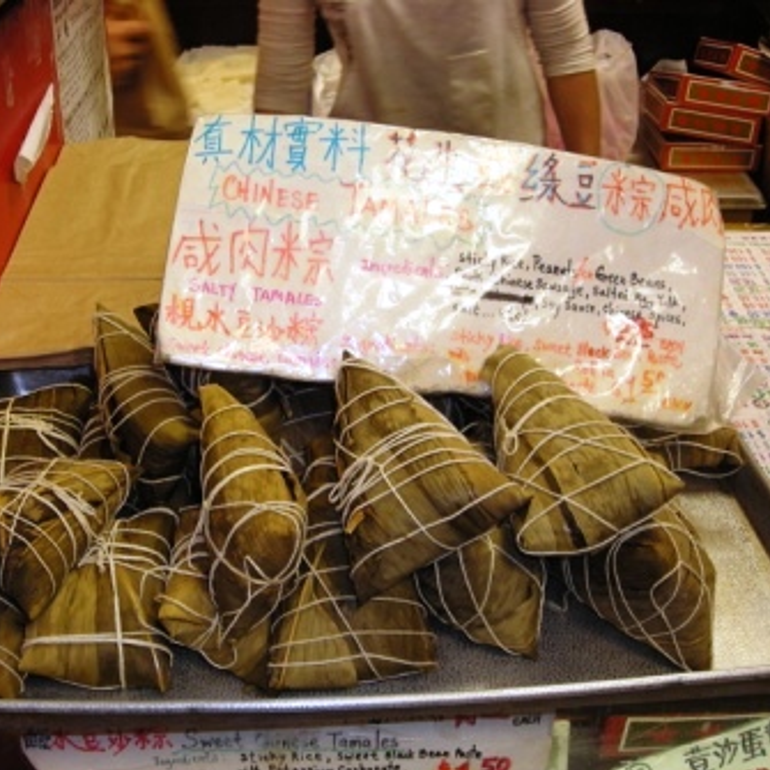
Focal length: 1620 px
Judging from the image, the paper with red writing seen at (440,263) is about 32 cm long.
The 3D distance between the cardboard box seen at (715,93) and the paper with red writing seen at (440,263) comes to 123 cm.
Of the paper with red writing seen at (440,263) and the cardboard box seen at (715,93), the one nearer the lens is the paper with red writing.
